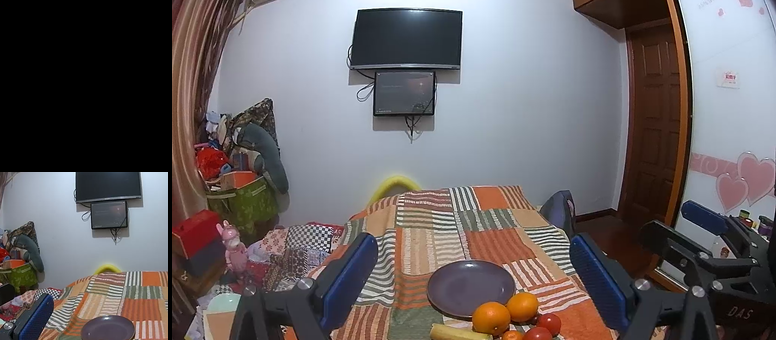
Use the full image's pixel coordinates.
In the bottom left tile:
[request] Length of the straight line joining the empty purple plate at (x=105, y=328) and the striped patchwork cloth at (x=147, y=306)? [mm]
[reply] 236 millimetres
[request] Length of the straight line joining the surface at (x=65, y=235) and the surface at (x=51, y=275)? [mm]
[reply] 575 millimetres
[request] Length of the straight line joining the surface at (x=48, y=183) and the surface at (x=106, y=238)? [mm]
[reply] 1078 millimetres
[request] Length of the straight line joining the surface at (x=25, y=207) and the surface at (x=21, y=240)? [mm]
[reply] 499 millimetres
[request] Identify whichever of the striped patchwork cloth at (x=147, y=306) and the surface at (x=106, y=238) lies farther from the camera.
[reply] the surface at (x=106, y=238)
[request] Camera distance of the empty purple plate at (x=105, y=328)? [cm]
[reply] 49.1 centimetres
